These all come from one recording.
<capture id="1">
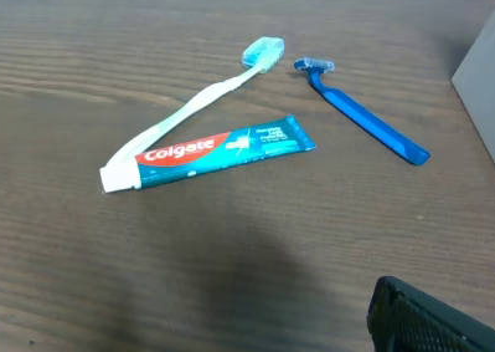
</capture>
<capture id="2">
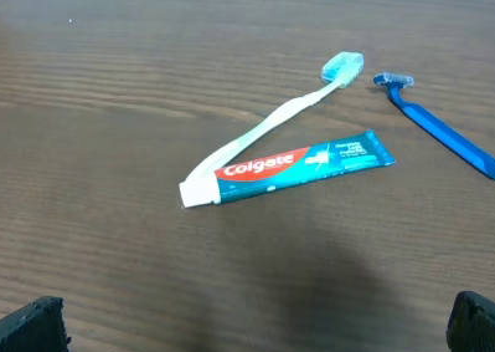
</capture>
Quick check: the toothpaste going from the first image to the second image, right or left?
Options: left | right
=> right
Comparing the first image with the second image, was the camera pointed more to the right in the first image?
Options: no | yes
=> yes
